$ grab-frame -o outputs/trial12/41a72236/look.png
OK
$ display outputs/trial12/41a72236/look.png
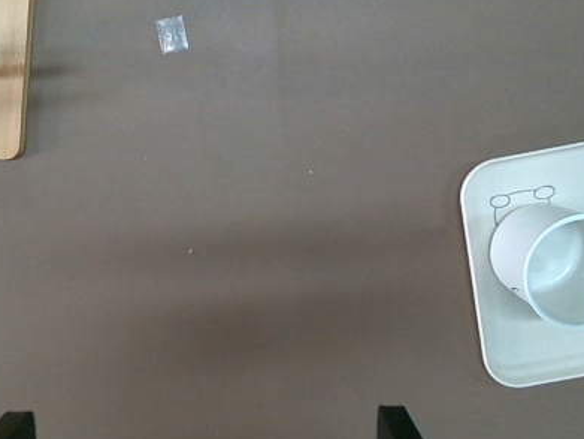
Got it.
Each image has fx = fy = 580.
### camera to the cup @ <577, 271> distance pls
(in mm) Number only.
561

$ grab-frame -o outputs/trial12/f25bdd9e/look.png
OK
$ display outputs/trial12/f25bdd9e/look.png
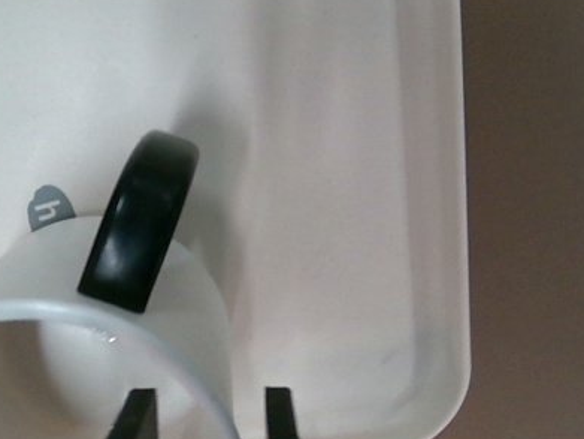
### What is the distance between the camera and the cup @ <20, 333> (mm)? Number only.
202

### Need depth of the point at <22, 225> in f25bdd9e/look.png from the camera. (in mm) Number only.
194

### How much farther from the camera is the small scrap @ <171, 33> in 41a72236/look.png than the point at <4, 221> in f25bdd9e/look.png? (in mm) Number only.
310

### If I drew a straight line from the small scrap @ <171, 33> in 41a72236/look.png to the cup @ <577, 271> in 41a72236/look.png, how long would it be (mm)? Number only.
433

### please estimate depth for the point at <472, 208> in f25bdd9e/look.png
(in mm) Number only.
212

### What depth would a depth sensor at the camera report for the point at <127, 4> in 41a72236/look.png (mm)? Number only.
496

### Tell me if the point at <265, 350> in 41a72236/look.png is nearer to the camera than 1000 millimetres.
yes

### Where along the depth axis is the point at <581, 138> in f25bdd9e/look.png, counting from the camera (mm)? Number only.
210

